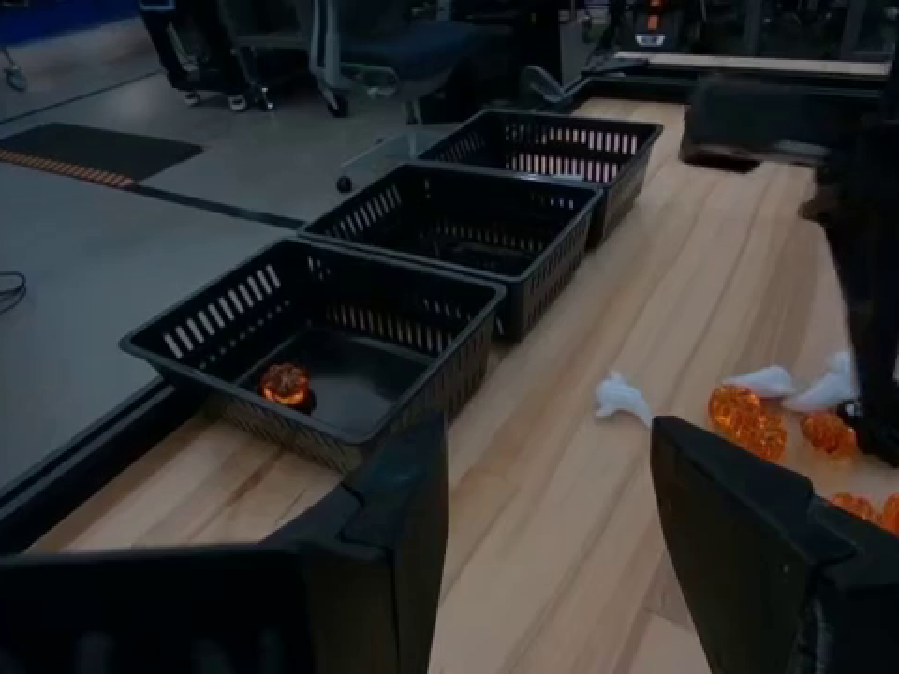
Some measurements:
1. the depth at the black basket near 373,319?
Approximately 348 millimeters
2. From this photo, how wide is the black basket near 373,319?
Approximately 159 millimeters
